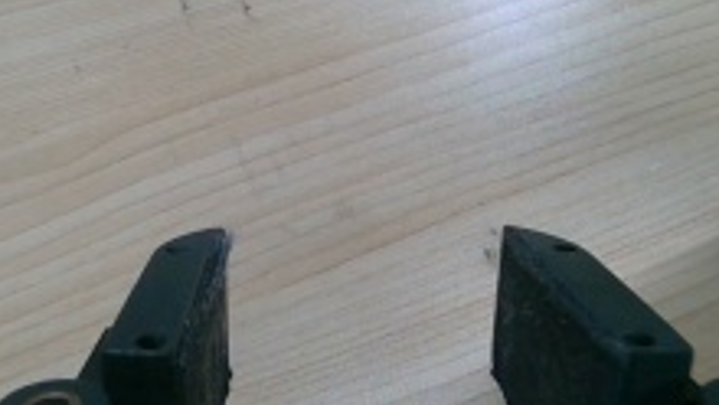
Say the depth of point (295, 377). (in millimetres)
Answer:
Close to 165 mm.
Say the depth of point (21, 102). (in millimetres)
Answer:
Close to 230 mm.
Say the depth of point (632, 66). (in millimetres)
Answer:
Close to 229 mm.
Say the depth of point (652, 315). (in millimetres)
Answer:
Close to 81 mm.
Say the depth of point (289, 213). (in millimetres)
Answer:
Close to 197 mm.
